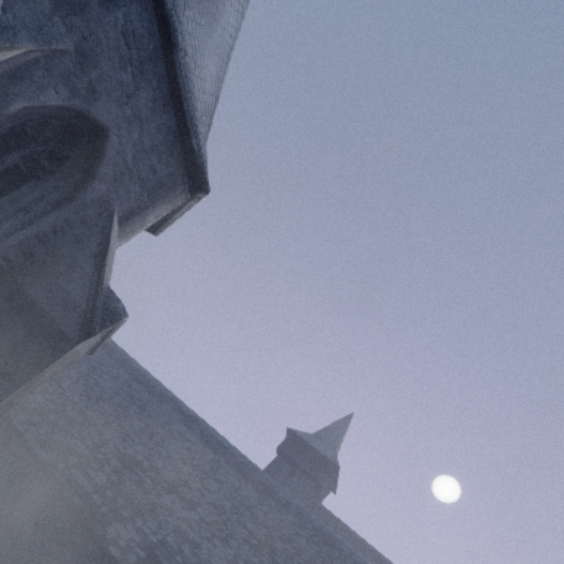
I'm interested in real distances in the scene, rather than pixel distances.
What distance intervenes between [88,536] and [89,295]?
407 inches

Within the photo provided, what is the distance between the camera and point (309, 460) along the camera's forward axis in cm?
3152

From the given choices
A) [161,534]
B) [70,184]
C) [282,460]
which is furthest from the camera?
[282,460]

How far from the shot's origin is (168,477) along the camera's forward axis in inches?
649

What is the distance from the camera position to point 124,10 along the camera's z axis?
501 centimetres

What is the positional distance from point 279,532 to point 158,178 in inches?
584

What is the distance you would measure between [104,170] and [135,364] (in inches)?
803

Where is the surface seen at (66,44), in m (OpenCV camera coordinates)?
(-2.21, -2.40, 4.64)

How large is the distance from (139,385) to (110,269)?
1824 cm

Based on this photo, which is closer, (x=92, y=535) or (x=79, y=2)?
(x=79, y=2)

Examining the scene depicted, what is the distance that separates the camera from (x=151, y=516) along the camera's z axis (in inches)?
549

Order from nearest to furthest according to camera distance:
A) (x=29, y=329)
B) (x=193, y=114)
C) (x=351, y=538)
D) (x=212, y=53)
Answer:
(x=29, y=329) < (x=193, y=114) < (x=212, y=53) < (x=351, y=538)

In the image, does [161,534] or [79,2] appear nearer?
[79,2]

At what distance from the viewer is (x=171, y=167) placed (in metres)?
6.61

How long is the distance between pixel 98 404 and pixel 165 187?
1522cm

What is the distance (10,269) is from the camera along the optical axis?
532cm

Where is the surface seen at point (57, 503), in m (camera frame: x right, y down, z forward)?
(-6.84, 6.73, 12.98)

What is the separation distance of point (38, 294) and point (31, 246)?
0.60 m

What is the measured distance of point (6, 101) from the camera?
174 inches

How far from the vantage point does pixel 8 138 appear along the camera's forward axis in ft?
16.6

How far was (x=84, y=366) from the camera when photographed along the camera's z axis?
2149 centimetres

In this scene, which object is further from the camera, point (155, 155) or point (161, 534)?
point (161, 534)

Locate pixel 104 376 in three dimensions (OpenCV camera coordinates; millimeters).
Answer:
(-8769, 4631, 21617)
